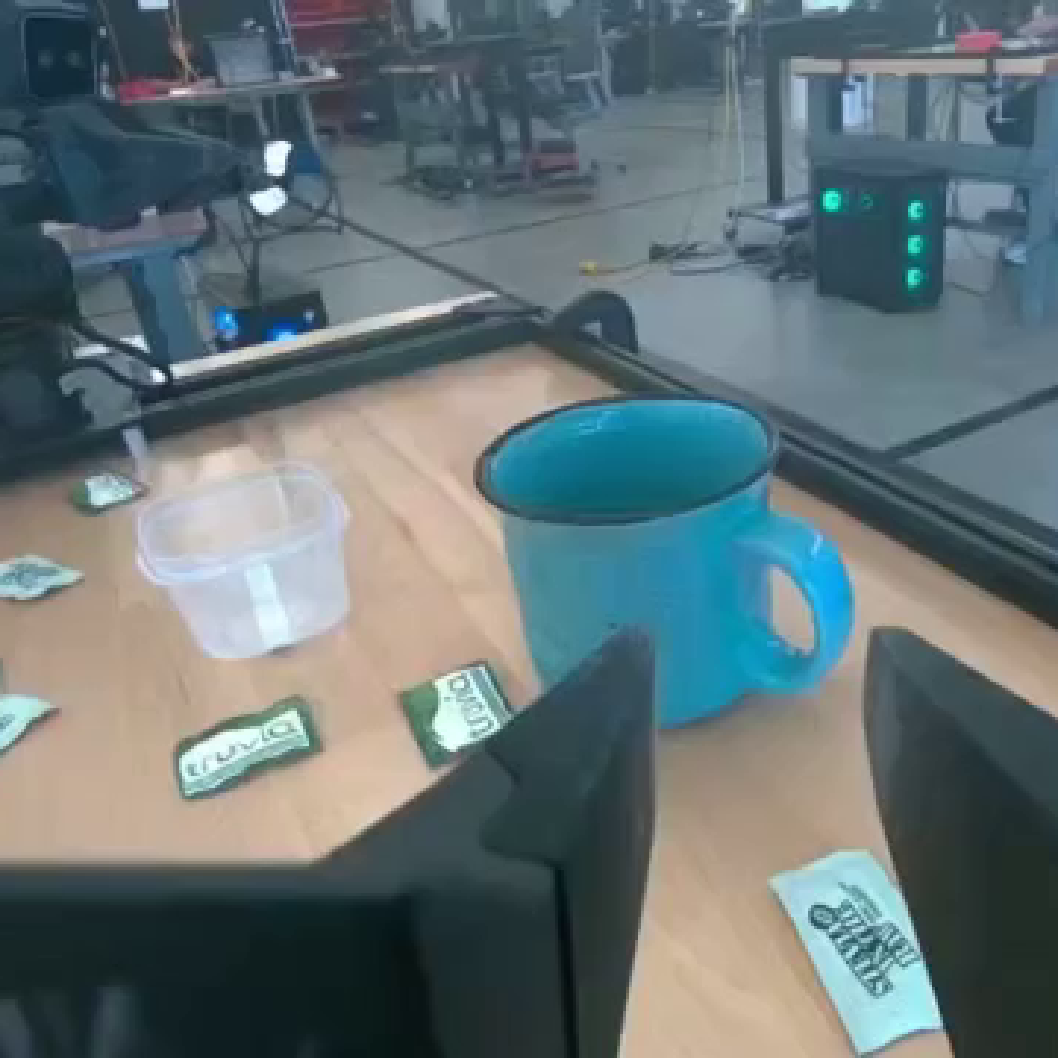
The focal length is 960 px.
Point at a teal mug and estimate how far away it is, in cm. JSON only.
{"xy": [627, 559], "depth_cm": 32.2}
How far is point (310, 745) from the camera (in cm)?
36.7
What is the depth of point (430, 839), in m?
0.061
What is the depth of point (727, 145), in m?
5.045
